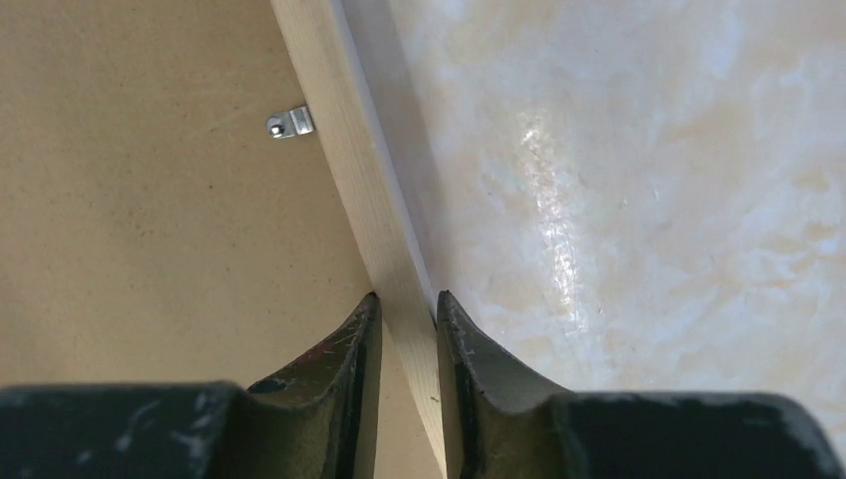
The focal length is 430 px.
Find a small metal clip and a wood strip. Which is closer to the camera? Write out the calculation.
Small metal clip: at (289, 124), depth ≈ 13.9 cm
Wood strip: at (312, 22), depth ≈ 11.9 cm
Comparison: 11.9 < 13.9
Closer: wood strip
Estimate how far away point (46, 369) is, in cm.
17.5
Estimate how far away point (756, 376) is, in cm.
16.6
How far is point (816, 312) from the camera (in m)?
0.157
